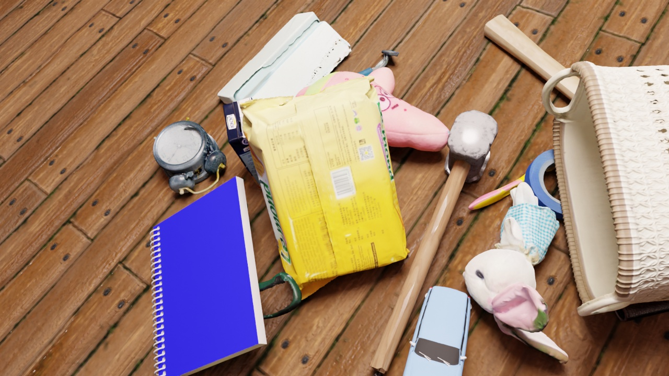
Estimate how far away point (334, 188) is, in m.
0.521
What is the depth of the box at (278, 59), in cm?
75.8
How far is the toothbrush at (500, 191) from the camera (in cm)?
61.5
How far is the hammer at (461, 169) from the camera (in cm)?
57.5
